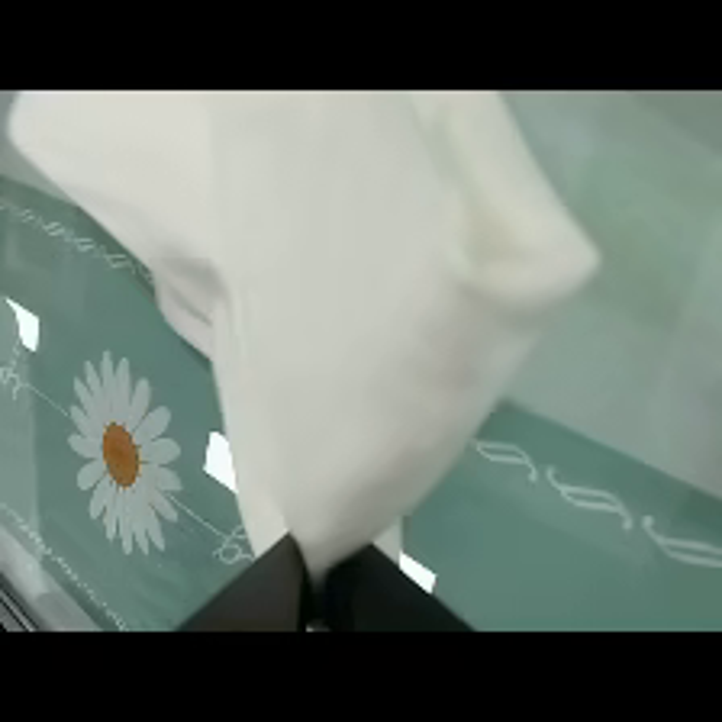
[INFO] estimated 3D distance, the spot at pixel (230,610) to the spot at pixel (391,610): 3.0 centimeters
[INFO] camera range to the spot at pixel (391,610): 13.9 centimeters
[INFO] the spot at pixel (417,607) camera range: 14.1 centimeters
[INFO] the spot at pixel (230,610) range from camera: 13.8 centimeters
